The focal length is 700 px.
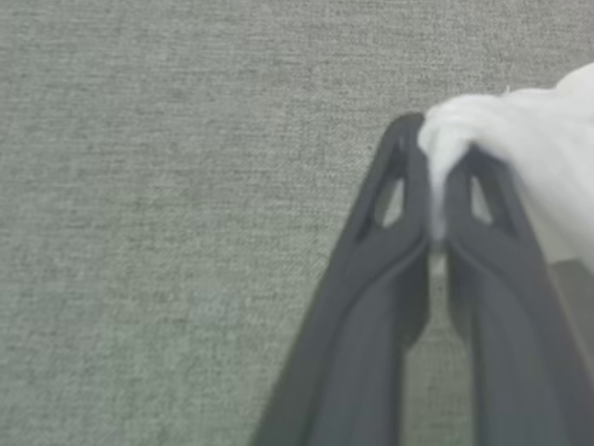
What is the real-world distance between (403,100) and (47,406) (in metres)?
0.107

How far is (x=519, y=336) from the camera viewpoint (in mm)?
70

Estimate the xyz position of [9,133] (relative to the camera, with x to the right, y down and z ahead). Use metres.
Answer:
(-0.073, -0.024, 0.198)

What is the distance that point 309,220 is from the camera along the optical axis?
17.8cm

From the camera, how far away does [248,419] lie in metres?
0.166

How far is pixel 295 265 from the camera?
17.5 cm

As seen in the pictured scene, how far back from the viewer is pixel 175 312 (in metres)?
0.175

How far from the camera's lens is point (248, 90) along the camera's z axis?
19.4 cm

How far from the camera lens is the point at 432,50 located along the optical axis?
0.191 metres

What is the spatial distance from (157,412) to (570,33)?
143mm

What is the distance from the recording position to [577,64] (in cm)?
18.5

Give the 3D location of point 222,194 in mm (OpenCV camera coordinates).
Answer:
(-18, -8, 184)

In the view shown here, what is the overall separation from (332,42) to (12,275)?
97mm

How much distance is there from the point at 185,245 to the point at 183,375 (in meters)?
0.029

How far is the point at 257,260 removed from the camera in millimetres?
177

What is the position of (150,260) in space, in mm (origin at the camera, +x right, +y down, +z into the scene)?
(-33, 8, 180)
